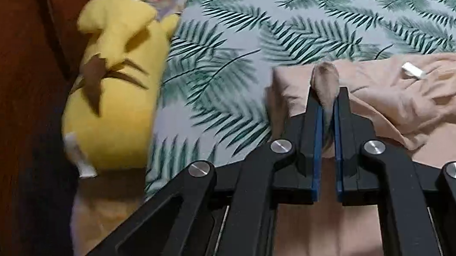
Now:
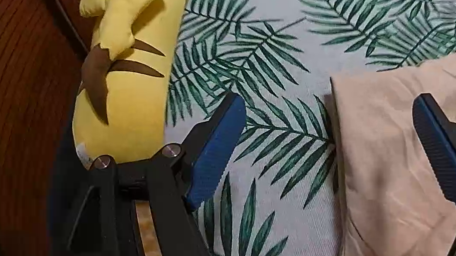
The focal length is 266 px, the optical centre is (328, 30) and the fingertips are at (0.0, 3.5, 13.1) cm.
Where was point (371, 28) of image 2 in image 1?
[306, 60]
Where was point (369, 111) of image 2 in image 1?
[296, 93]
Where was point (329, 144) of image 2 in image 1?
[268, 126]
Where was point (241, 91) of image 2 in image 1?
[212, 91]
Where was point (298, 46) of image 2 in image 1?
[254, 66]
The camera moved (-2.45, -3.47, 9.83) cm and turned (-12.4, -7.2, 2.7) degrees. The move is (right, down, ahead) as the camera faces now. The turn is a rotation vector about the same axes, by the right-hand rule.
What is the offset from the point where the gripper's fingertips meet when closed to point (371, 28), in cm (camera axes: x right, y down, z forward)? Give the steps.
Same point in image 1: (306, 60)
Lens distortion: small
Corrected for the turn = (306, 60) rotated by (12.4, 7.2, -2.7) degrees = (340, 2)
Shift in x = 340 - 371 = -31 px
Pixels from centre = 340 - 328 = 12 px
Depth = (focal length * move right - pixels from centre * move ahead) / shift = (266 * (-2.45) - 12 * 9.83) / (-31) = (-651.7 - 117.96) / (-31) = -769.66 / (-31) = 24.8 cm
Right of the camera = (x - centre x) * depth / focal length = (371 - 328) * 24.8 / 266 = 4.0 cm
Down from the camera = (y - centre y) * depth / focal length = (28 - 30) * 24.8 / 266 = -0.2 cm
From the fingertips = (right, down, depth) - fingertips = (4.0, -0.2, 24.8) - (0.0, 3.5, 13.1) = (4.0, -3.7, 11.7) cm
If I closed now, would that point be between the fingertips? no
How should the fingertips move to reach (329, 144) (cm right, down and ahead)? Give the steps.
Same point in image 1: (268, 126)
Lens distortion: small
Corrected for the turn = (268, 126) rotated by (12.4, 7.2, -2.7) degrees = (308, 65)
Shift in y = 65 - 144 = -79 px
Pixels from centre = 65 - 30 = 35 px
Depth = (focal length * move down - pixels from centre * move ahead) / shift = (266 * (-3.47) - 35 * 9.83) / (-79) = (-923.02 - 344.05) / (-79) = -1267.07 / (-79) = 16.0 cm
Right of the camera ≈ 0.1 cm
Down from the camera ≈ 7.4 cm
From the fingertips = (right, down, depth) - fingertips = (0.1, 7.4, 16.0) - (0.0, 3.5, 13.1) = (0.1, 3.9, 2.9) cm
If I closed now, would that point be between the fingertips? no
